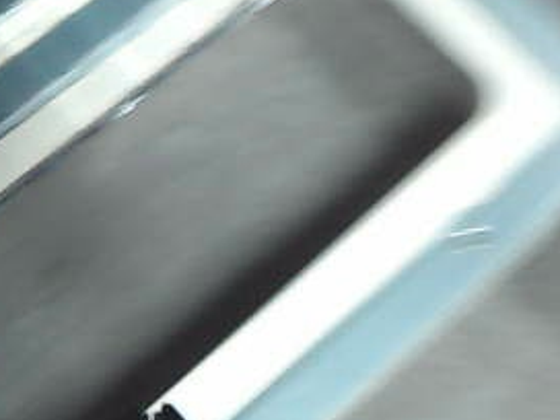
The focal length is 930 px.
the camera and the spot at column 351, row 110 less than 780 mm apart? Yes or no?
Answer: yes
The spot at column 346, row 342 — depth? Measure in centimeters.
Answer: 31.6 cm
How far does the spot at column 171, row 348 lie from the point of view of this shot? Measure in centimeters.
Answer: 34.7 cm
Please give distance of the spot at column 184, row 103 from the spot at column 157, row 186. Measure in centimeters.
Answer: 3.6 cm
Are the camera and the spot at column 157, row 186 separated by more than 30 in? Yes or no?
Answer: no
